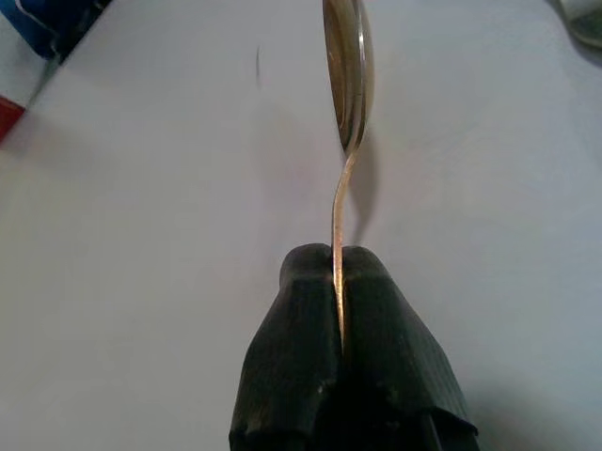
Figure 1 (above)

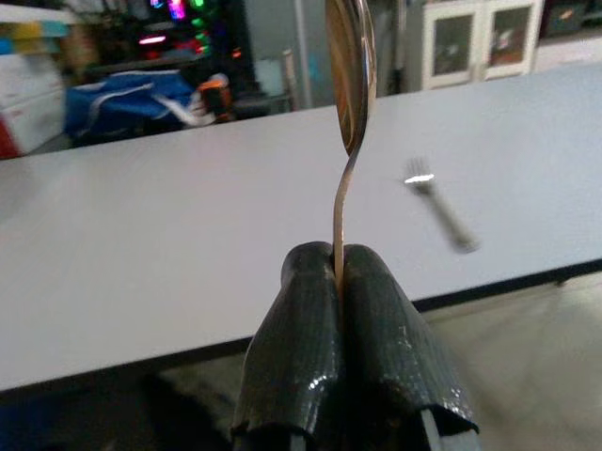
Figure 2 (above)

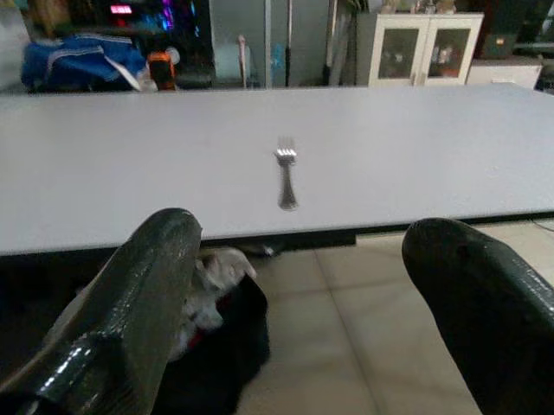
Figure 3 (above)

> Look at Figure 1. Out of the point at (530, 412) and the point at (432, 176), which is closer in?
The point at (530, 412).
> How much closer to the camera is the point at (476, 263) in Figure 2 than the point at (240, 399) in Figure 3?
22 inches.
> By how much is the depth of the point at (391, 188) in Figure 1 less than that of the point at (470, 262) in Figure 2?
8 inches.
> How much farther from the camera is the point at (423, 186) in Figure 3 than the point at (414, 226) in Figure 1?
13 inches.
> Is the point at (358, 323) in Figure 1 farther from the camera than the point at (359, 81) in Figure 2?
No.
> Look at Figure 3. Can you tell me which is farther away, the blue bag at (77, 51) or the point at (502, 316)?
The blue bag at (77, 51).
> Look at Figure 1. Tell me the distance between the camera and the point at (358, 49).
4 inches.
